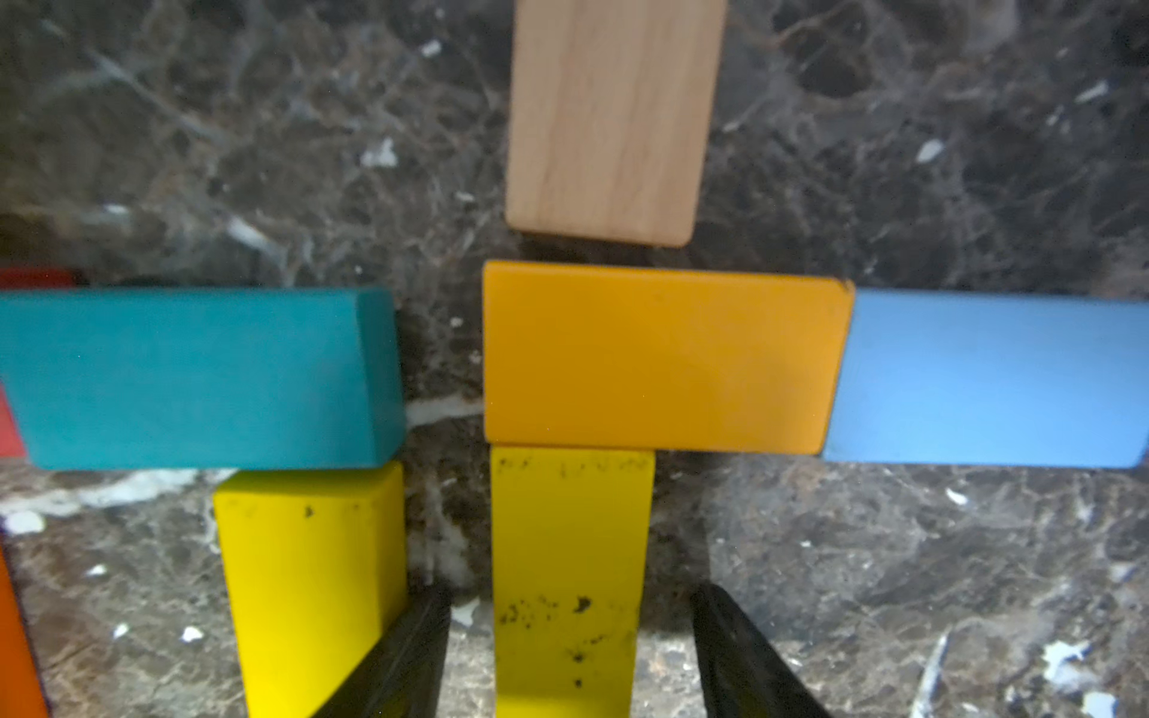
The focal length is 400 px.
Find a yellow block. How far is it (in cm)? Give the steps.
Pixel: (571, 528)
Edge pixels: (493, 582), (643, 582)
Size in pixels = 643 - 493 = 150 px
Actual size: about 2.9 cm
Distance = focal length * actual size / size in pixels = 400 * 2.9 / 150 = 7.7 cm
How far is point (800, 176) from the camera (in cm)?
7.5
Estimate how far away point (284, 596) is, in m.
0.078
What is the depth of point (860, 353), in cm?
6.8
